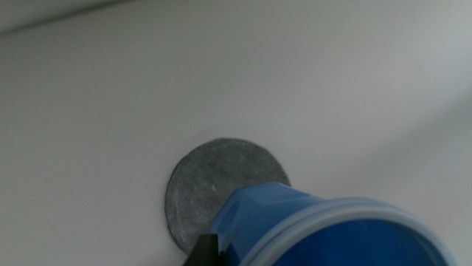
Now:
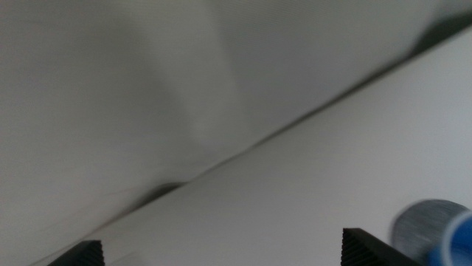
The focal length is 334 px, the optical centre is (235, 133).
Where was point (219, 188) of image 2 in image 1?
out of view
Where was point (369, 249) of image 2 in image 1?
on the gripper
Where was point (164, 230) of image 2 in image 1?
out of view
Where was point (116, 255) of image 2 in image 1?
out of view
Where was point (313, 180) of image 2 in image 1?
[74, 119]
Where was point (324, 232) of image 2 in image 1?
[77, 194]
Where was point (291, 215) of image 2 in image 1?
[32, 168]
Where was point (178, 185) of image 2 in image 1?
out of view
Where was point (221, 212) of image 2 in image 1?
out of view
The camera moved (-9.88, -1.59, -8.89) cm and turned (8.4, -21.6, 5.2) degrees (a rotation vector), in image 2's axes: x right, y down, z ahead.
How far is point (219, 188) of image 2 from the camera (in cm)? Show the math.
In image 1: out of view, so can't triangulate
Estimated depth: about 36.9 cm
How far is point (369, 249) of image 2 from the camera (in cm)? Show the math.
In image 1: it moves with the camera, so can't triangulate
Estimated depth: about 9.2 cm
